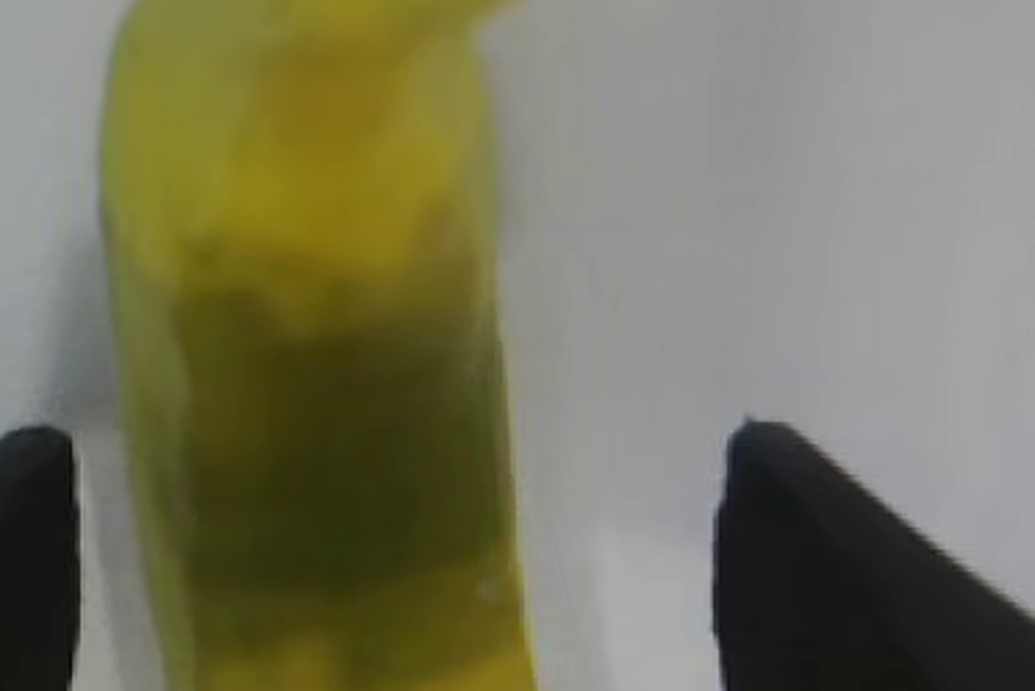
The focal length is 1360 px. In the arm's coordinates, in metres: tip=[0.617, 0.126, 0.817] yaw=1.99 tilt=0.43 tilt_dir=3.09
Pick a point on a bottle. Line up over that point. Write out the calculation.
Bottle: at (298, 542)
Where the gripper would land: (378, 496)
Error right in the image ~ -0.007 m
Error up in the image ~ -0.003 m
Image right, in the arm's axes = (cos(yaw), sin(yaw)) = (cos(1.99), sin(1.99)) = (-0.407, 0.913)
Image up, in the arm's axes = (-sin(yaw), cos(yaw)) = (-0.913, -0.407)
Move = error right * image right + error up * image up = -0.007 * (-0.407, 0.913) + (-0.003) * (-0.913, -0.407) = (0.006, -0.005) m
Goal = tip + move = (0.617, 0.126) + (0.006, -0.005) = (0.623, 0.121) m
Distance to move = sqrt(0.006**2 + (-0.005)**2) = 0.008 m
Already lined up (within 0.02 m)? 0.008 < 0.02, so yes
